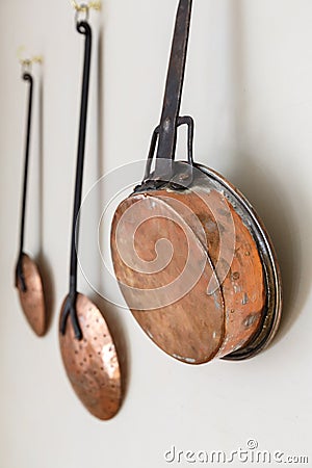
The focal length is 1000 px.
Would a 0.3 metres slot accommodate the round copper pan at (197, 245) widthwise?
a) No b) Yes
b
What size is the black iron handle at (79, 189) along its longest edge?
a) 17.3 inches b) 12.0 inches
a
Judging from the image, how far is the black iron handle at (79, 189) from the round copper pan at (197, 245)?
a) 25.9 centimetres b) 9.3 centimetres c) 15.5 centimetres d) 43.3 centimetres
d
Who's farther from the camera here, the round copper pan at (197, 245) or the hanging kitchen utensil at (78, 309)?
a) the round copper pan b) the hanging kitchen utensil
b
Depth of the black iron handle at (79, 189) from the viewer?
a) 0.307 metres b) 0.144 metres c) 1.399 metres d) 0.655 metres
c
